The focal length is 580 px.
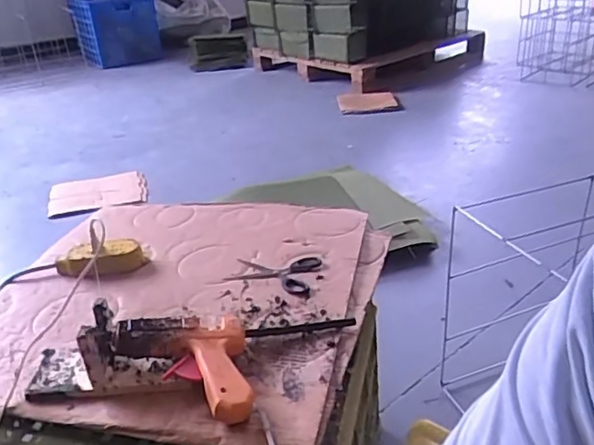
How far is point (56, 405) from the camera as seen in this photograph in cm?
67.8

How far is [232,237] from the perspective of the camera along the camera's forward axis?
39.46 inches

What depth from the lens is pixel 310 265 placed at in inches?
35.41

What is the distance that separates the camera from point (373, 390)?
37.04 inches

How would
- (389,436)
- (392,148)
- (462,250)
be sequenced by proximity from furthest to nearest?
1. (392,148)
2. (462,250)
3. (389,436)

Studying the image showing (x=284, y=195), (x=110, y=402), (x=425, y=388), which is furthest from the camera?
(x=284, y=195)

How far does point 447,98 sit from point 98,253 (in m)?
2.212

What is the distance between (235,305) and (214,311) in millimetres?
31

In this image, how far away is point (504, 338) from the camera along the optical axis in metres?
1.169

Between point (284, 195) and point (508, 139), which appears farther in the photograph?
point (508, 139)

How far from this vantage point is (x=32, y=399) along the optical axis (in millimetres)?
689

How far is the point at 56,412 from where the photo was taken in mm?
672

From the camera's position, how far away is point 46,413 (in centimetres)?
67.3

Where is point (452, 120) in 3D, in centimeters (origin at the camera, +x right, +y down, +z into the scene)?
(66.8, -44.0, 246.8)

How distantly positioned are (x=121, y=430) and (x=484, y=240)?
3.036 ft

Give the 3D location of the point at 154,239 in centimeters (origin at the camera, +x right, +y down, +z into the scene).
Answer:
(-25.0, 3.0, 100.9)

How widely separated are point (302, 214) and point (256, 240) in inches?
5.07

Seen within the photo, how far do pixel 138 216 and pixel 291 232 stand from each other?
1.024 feet

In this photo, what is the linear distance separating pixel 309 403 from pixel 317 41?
246.9 centimetres

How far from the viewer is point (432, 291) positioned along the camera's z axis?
58.55 inches

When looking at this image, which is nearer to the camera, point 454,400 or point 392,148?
point 454,400

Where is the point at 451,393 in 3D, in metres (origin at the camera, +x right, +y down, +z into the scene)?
(0.295, 0.326, 1.095)

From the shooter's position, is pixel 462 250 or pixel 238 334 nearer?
pixel 238 334
